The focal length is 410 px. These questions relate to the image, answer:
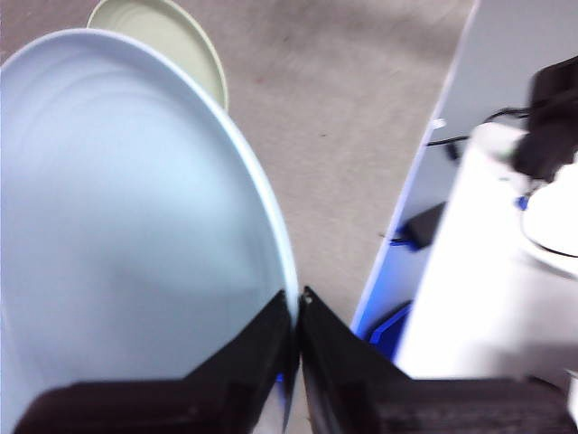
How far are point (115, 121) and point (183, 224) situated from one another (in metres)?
0.052

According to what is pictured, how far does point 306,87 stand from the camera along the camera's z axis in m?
0.595

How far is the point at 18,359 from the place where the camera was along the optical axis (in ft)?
0.688

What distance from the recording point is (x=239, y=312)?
159 millimetres

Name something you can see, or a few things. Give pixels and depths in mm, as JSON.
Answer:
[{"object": "blue plate", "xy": [127, 227], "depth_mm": 178}]

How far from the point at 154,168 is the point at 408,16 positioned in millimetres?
598

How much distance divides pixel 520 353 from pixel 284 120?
402 mm

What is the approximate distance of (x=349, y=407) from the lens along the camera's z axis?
0.065 meters

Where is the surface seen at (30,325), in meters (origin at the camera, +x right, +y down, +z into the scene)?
(-0.135, 0.055, 0.209)

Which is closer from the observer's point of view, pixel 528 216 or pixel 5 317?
pixel 5 317

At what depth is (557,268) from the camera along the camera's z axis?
0.466m

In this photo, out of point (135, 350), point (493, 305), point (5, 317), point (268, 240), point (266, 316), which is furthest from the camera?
point (493, 305)

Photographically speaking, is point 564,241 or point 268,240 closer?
point 268,240

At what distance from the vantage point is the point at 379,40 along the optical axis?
62.2 cm

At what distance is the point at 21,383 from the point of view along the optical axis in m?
0.208

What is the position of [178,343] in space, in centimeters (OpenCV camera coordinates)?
(-5.1, 5.4, 17.7)

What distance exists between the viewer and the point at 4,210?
0.665 ft

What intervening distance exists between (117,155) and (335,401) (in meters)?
0.141
